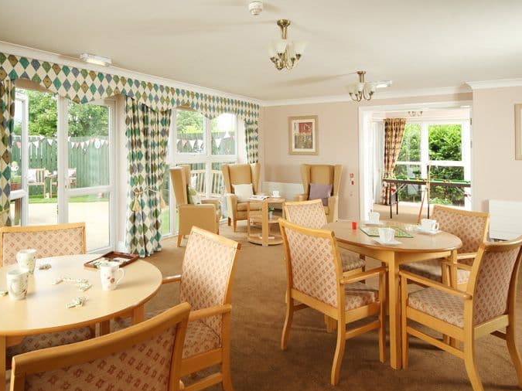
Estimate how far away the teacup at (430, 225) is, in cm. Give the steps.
Endpoints: (420, 225), (438, 225)
Actual size: about 13.7 cm
Size in the image = 438 - 420 = 18 px
Focal length: about 400 px
Distance = focal length * actual size / size in the image = 400 * 13.7 / 18 = 304.4 cm
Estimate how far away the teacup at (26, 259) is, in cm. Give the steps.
Endpoints: (30, 248), (30, 273)
Actual size: about 12.7 cm
Size in the image = 273 - 248 = 25 px
Distance = focal length * actual size / size in the image = 400 * 12.7 / 25 = 203.2 cm
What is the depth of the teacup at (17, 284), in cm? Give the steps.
Endpoints: (17, 267), (17, 300)
Actual size: about 13.6 cm
Size in the image = 300 - 267 = 33 px
Distance = focal length * actual size / size in the image = 400 * 13.6 / 33 = 164.8 cm
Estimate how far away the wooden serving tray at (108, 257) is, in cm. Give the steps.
Endpoints: (87, 261), (139, 258)
Actual size: about 29.9 cm
Size in the image = sqrt((139 - 87)^2 + (261 - 258)^2) = 52 px
Distance = focal length * actual size / size in the image = 400 * 29.9 / 52 = 230.0 cm
